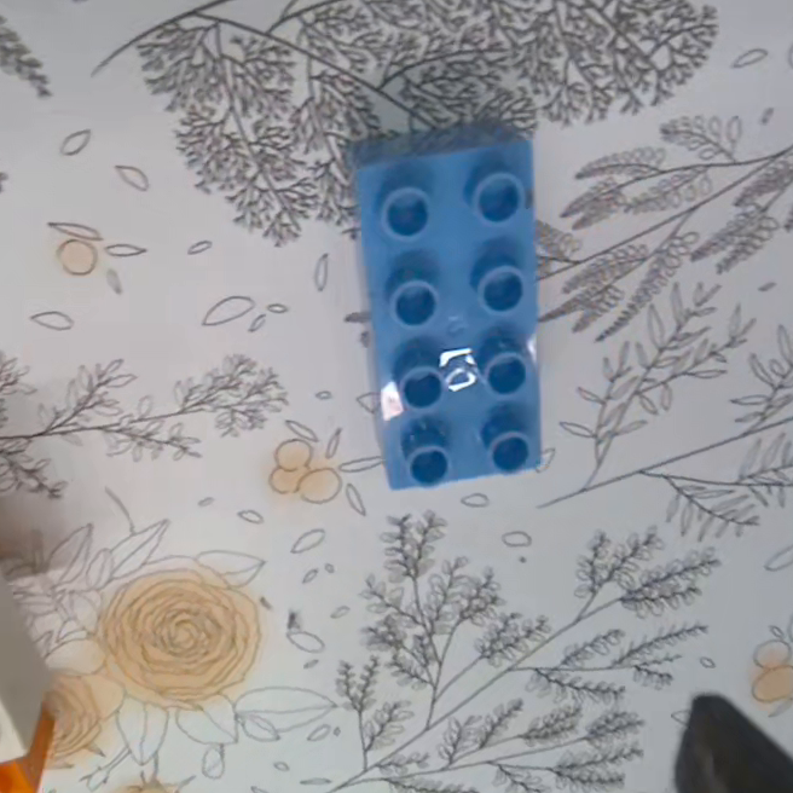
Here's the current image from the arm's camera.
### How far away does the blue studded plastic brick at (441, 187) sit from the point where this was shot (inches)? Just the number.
5.6

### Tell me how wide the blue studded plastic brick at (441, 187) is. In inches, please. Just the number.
1.2

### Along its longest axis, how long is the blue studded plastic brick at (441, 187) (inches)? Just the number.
2.5

